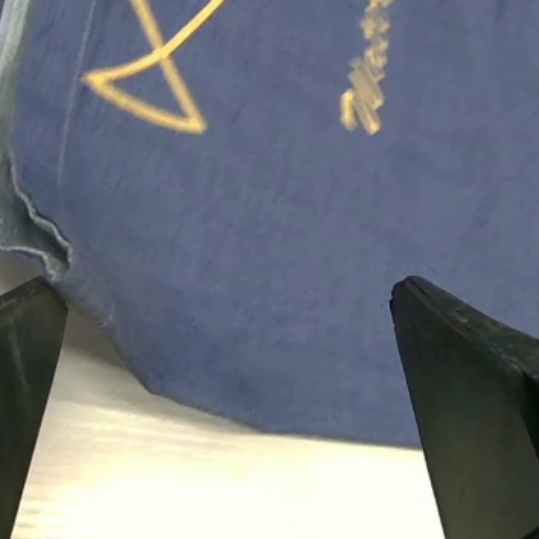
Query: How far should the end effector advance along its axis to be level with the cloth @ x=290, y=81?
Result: 13.1 centimeters more.
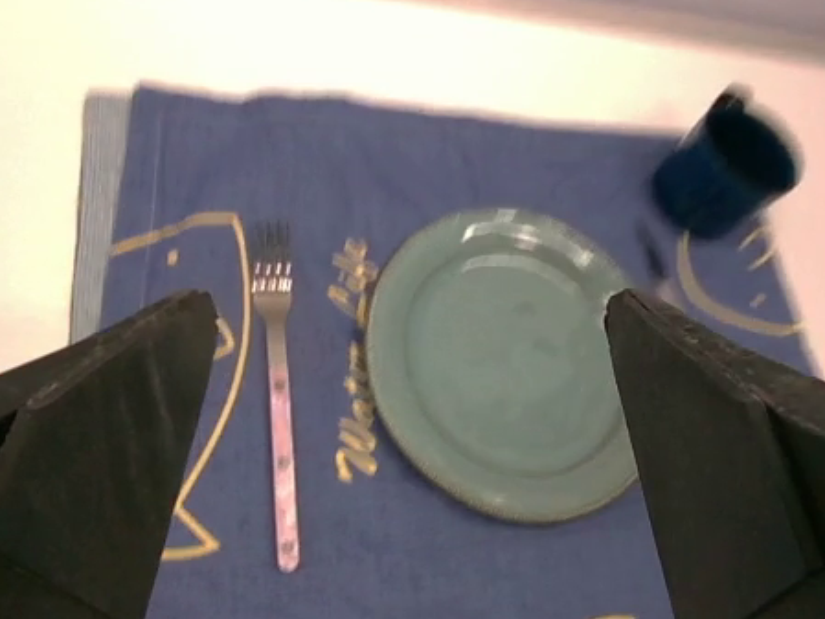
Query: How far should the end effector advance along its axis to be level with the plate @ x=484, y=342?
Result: 16.8 centimeters more.
